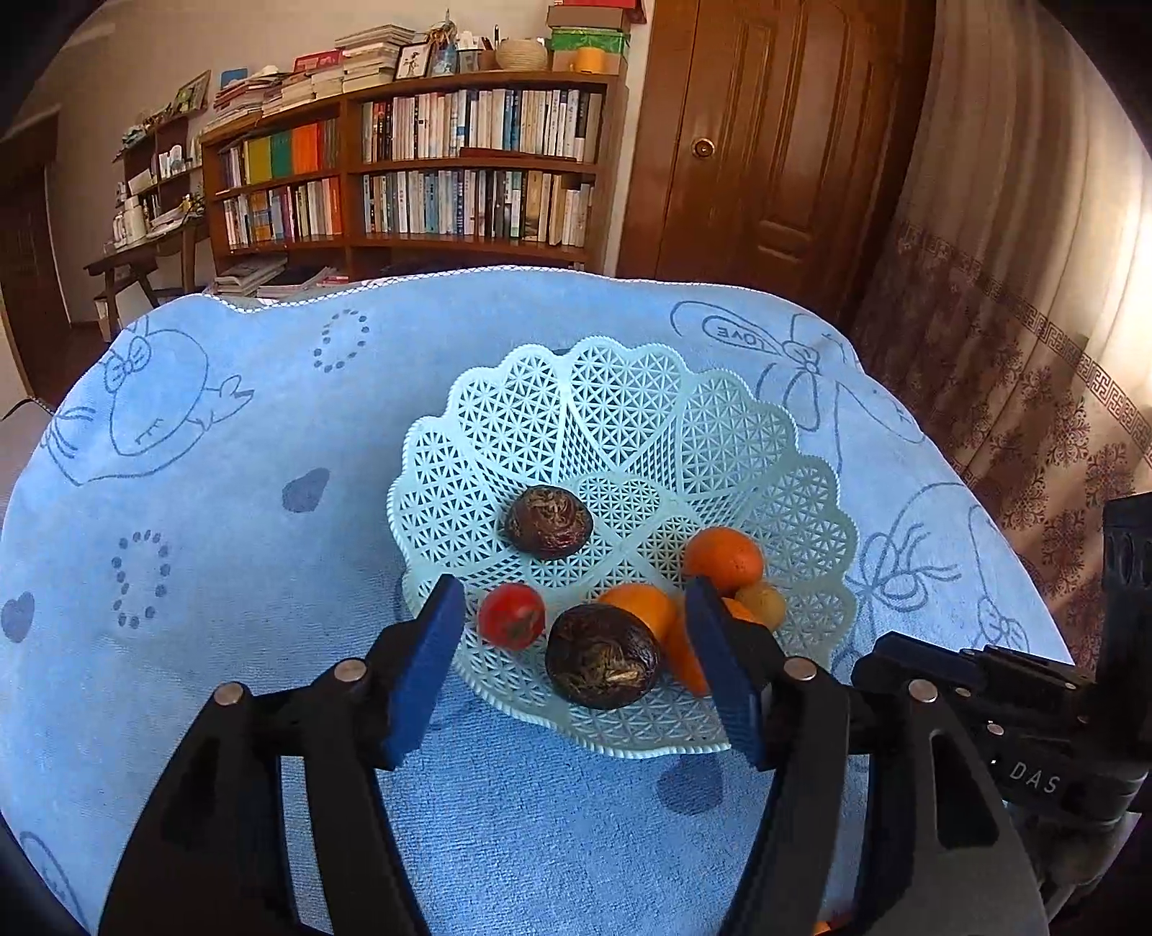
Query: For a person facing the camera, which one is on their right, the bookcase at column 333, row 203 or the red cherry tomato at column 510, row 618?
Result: the bookcase
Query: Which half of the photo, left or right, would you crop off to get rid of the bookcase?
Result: left
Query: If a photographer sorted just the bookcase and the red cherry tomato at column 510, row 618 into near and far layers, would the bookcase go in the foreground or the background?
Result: the background
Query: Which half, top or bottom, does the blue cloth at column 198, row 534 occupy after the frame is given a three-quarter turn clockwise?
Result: bottom
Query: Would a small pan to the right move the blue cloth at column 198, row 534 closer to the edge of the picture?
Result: yes
